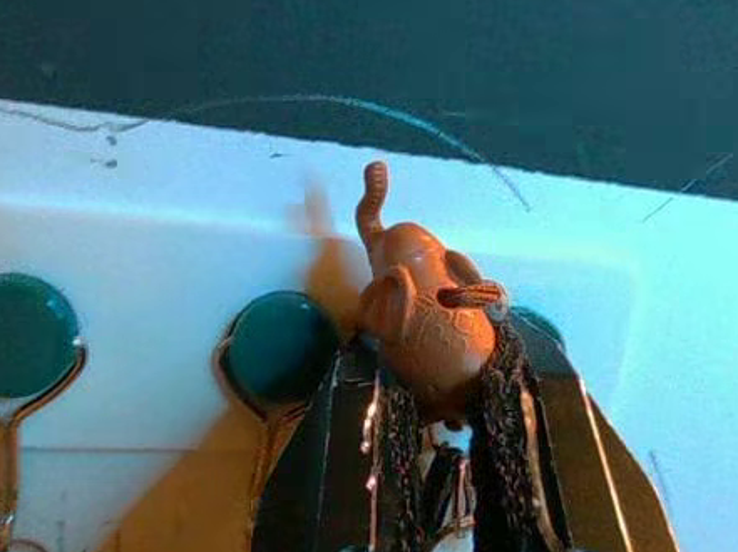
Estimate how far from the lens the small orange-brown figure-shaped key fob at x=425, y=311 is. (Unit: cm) About 8.9 centimetres.
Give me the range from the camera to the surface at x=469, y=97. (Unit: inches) About 4.8 inches.
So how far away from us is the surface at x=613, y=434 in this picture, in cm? About 7.9 centimetres.
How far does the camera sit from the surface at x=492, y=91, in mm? About 122 millimetres.
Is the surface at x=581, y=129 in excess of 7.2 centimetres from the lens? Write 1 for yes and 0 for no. 1
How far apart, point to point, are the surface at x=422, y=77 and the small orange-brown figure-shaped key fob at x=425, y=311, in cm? About 4.9 centimetres.
